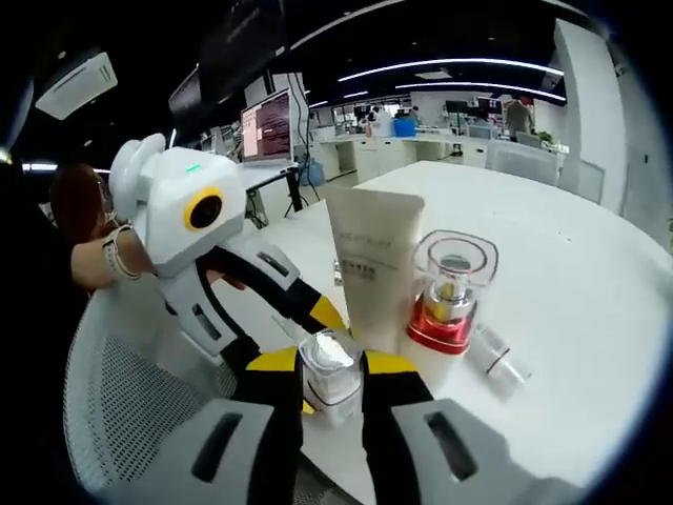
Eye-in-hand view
From the viewpoint of this photo, the spot at x=202, y=155 is one hundred millimetres away.
Measured from the camera, the spot at x=417, y=321 is one hundred two millimetres away.
Straight-line distance, the spot at x=515, y=305 to the spot at x=205, y=226: three hundred fifty-three millimetres.
The distance from the camera to the spot at x=349, y=368 comes out to ninety-nine millimetres.
The distance from the camera to the spot at x=205, y=226 is one hundred thirteen millimetres.
